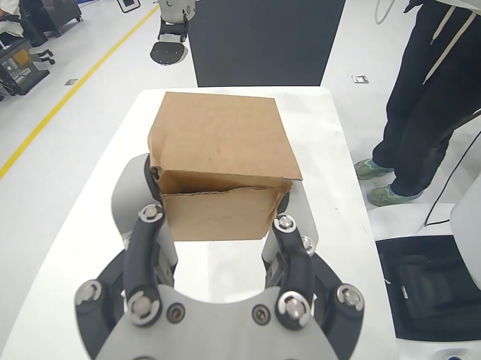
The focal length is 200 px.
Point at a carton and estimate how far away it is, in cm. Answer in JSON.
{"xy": [219, 158], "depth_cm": 10.3}
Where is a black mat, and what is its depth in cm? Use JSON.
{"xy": [268, 32], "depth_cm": 95.2}
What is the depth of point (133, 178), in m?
0.100
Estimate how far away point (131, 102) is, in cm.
182.2
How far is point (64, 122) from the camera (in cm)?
173.7
